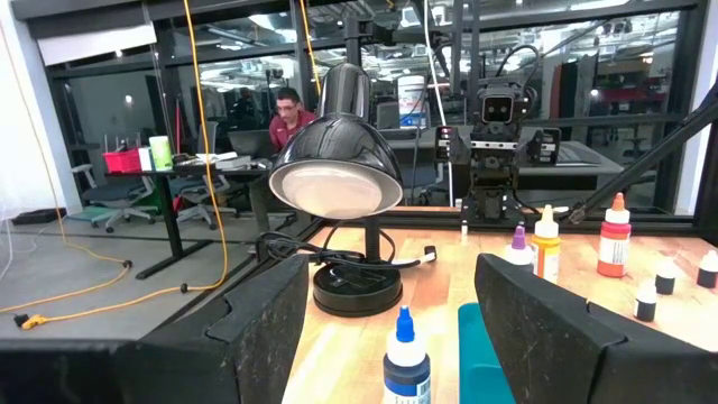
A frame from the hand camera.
For a straight-on approach to the blue-tipped bottle near (x=407, y=365), what lateral and vertical repositioning does the gripper need first?
Answer: right by 2.2 cm and down by 13.8 cm
How far does the arm still need to advance before the fingertips are even with the blue-tipped bottle near (x=407, y=365)?
Answer: 10.5 cm
